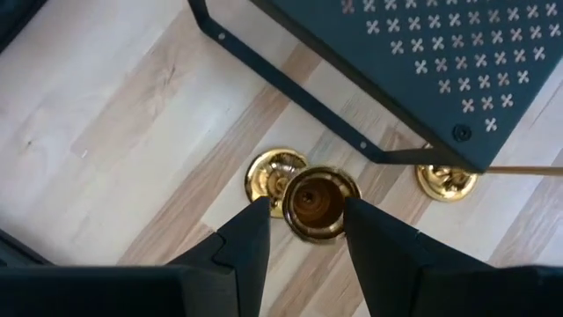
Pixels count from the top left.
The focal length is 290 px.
**Can you tell how far the gold holder at (308, 190) is from the camera?
[a] 38 cm [b] 12 cm [c] 21 cm**
b

